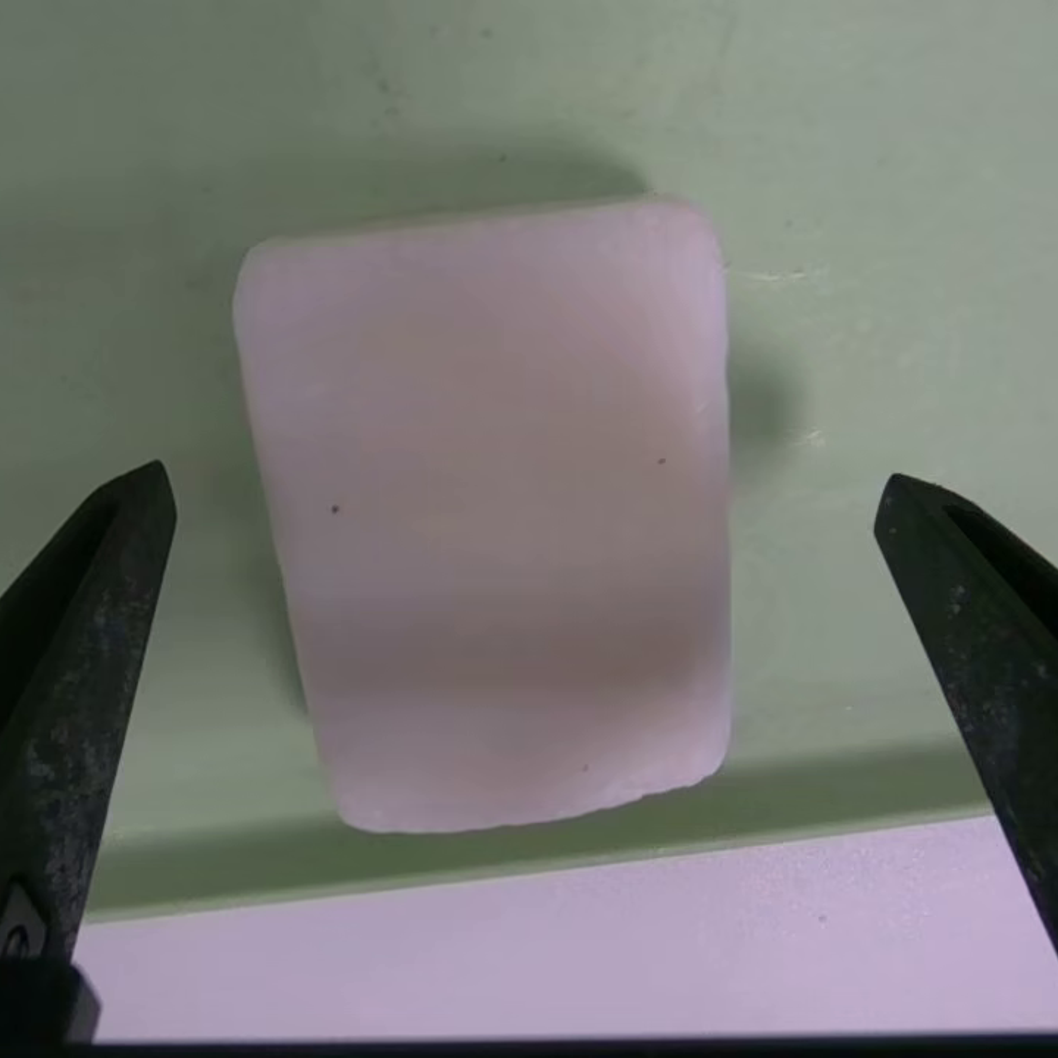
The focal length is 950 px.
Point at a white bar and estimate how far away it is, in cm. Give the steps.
Pixel: (490, 515)
Edge pixels: (468, 216), (546, 821)
Apparent size = sqrt((546 - 468)^2 + (821 - 216)^2) = 610 px
True size: about 8.3 cm
Depth = focal length * true size / apparent size = 950 * 8.3 / 610 = 12.9 cm
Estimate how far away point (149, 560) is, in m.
0.114
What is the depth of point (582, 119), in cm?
12.9
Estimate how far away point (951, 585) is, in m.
0.105
